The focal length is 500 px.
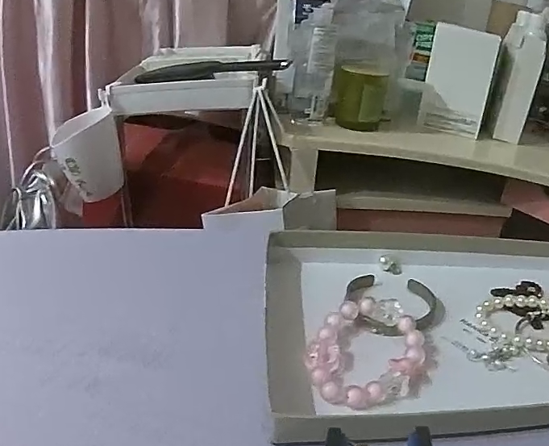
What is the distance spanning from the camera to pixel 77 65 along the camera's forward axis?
3.174 feet

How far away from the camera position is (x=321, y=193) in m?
0.723

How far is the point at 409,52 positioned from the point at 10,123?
2.728 feet

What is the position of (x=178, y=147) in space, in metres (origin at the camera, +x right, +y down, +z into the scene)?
(-0.160, -0.127, 0.804)

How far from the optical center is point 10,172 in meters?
1.044

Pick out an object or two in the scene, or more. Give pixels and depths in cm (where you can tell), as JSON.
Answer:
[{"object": "tray", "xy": [284, 328], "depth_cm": 32.7}, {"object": "pearl strand", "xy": [521, 313]}, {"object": "dark cuff", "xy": [393, 300], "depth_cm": 33.1}, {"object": "pink bracelet", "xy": [369, 361]}, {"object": "lilac table", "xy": [18, 442], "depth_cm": 24.4}]

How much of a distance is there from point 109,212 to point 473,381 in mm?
596

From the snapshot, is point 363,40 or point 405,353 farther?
point 363,40

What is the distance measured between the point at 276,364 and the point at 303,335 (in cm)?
3.9

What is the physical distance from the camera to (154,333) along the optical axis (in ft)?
1.082

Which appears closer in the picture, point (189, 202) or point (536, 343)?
point (536, 343)

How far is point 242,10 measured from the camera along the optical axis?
968 millimetres

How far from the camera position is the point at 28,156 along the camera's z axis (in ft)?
3.416

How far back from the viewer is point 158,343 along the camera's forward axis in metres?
0.321

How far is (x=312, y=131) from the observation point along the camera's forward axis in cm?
72.8

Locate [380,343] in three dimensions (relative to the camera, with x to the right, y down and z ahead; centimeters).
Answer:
(7.1, 8.1, 32.0)

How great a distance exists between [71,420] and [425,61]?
73.7 centimetres

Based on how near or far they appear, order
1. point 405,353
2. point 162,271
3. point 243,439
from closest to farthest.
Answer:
point 243,439 < point 405,353 < point 162,271
